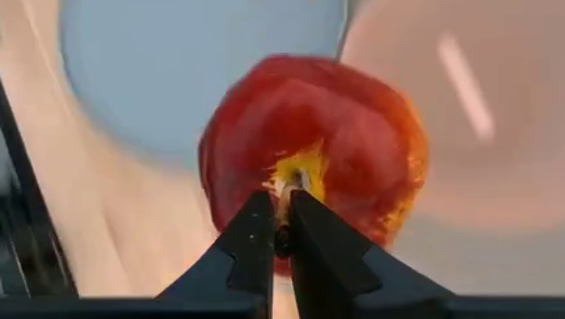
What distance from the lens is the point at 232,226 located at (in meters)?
0.084

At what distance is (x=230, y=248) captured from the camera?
74 millimetres

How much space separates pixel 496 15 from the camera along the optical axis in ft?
0.999

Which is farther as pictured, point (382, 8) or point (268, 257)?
point (382, 8)

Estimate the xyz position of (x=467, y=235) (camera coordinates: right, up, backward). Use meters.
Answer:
(0.132, -0.054, -0.325)

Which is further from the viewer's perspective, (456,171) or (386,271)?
(456,171)

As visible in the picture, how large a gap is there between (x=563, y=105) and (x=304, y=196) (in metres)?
0.279

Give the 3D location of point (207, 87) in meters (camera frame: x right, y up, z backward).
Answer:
(-0.064, 0.062, -0.361)

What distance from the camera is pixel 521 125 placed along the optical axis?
1.028ft

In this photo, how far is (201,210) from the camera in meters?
0.368

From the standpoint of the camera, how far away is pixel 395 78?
330 millimetres

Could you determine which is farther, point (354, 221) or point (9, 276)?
point (9, 276)

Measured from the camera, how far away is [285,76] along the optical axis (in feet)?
0.440

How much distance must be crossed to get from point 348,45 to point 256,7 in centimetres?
10.4

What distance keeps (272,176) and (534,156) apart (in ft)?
0.848

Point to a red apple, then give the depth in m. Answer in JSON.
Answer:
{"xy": [312, 145], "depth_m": 0.128}

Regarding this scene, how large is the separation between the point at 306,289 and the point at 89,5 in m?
0.383

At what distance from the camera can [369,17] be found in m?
0.279
